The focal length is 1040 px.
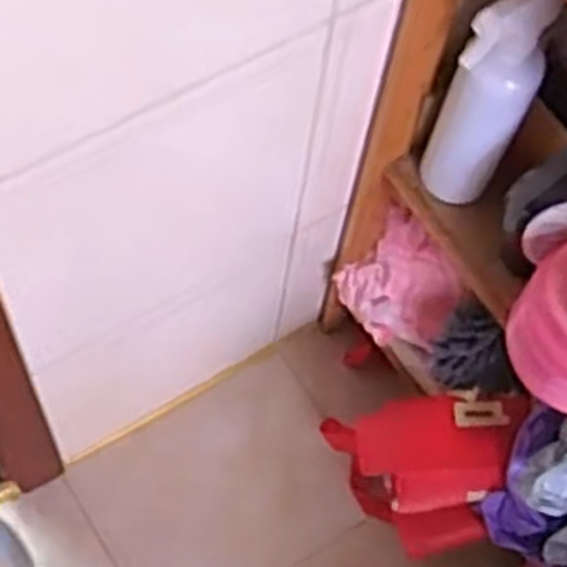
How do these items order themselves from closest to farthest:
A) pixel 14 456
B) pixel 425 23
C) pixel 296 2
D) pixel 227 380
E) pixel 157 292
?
pixel 296 2
pixel 425 23
pixel 157 292
pixel 14 456
pixel 227 380

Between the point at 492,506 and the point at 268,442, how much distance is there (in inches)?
10.47

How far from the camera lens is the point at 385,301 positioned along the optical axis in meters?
1.13

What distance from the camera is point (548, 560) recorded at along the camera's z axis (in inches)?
40.17

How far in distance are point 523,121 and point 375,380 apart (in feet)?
1.37

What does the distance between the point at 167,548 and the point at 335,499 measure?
7.81 inches

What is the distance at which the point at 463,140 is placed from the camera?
0.87 metres

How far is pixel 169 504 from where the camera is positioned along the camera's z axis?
1167mm

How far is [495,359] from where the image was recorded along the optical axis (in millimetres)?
1052

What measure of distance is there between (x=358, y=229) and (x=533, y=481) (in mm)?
317

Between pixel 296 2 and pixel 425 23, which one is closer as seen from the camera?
pixel 296 2

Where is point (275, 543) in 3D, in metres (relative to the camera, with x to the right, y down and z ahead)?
(-0.009, 0.292, 1.148)

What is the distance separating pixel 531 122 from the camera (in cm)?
88.6

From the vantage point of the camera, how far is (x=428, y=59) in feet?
2.77

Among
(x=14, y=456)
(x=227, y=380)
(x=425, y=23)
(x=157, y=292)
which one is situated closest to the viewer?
(x=425, y=23)

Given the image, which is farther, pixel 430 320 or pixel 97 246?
pixel 430 320

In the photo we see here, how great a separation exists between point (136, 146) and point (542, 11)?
0.30 metres

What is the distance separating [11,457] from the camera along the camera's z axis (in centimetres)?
110.6

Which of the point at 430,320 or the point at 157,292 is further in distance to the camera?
the point at 430,320

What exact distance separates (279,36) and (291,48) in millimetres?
22

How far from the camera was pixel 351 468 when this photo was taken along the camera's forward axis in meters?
1.18

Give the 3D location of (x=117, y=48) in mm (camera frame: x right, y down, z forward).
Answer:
(-104, -145, 669)

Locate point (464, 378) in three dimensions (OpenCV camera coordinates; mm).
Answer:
(186, 99, 1080)
